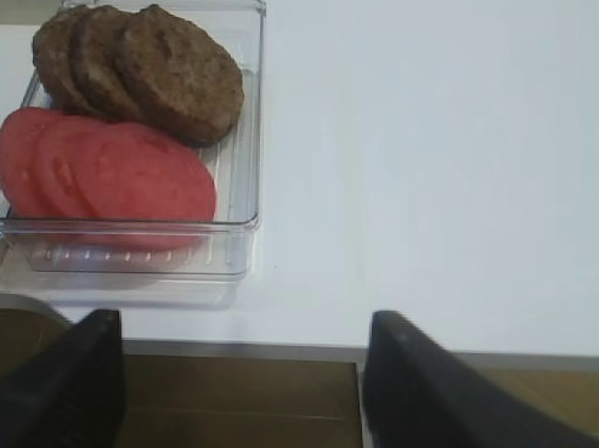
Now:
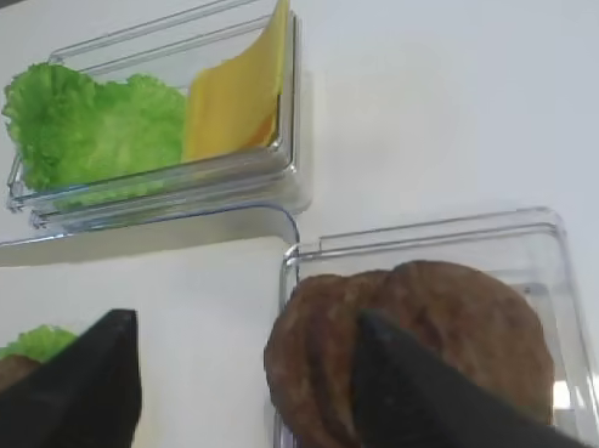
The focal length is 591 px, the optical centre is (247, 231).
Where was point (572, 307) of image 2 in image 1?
[265, 84]
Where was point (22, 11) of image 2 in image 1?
out of view
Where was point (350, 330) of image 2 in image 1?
[106, 28]
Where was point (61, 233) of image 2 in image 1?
out of view
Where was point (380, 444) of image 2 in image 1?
on the gripper
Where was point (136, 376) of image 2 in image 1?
on the gripper
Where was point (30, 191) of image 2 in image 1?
out of view
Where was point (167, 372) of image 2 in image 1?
out of view
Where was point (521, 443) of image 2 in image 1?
on the gripper
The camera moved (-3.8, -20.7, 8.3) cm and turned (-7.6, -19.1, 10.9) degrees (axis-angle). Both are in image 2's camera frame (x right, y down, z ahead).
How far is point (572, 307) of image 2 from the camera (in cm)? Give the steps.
In image 1: (265, 84)
Lens distortion: small
Without the rotation = (265, 84) rotated by (7.6, 19.1, -10.9) degrees = (436, -36)
Disparity in y = -36 - 307 = -343 px
Pixels from centre = -36 - 231 = -267 px
Depth = (focal length · move down - pixels from centre · move ahead) / disparity = (591 · (-20.7) - (-267) · 8.3) / (-343) = (-12233.7 - (-2216.1)) / (-343) = -10017.6 / (-343) = 29.2 cm
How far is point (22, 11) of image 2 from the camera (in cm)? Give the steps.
In image 1: out of view, so can't triangulate
Depth ≈ 65.3 cm
